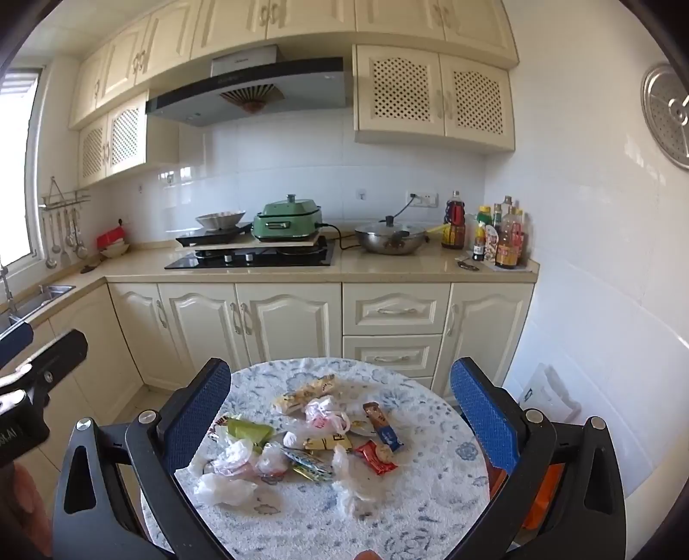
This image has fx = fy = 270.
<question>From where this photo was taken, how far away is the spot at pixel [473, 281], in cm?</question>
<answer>Close to 88.8cm.</answer>
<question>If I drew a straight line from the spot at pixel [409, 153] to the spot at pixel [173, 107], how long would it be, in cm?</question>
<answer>Somewhere around 117.6cm.</answer>
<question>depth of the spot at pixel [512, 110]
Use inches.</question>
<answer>33.3in from the camera.</answer>
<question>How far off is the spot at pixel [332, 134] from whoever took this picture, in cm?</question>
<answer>Its depth is about 122.5cm.</answer>
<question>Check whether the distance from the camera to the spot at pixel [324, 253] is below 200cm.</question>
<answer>Yes</answer>
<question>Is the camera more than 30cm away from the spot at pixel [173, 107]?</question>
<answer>Yes</answer>
